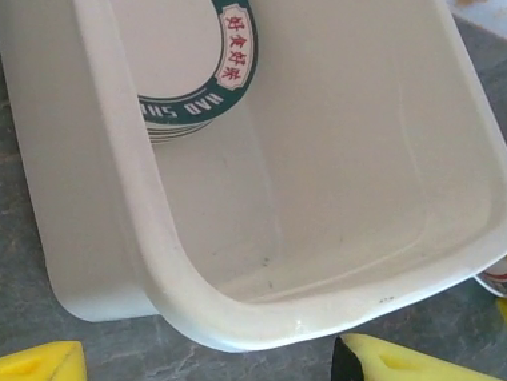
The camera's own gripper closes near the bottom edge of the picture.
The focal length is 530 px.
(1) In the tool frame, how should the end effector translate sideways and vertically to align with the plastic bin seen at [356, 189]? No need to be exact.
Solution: To center the plastic bin seen at [356, 189] on the tool axis, the gripper moves 10 centimeters to the right and 9 centimeters down.
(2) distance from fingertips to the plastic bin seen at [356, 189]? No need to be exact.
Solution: About 28 centimeters from the plastic bin seen at [356, 189].
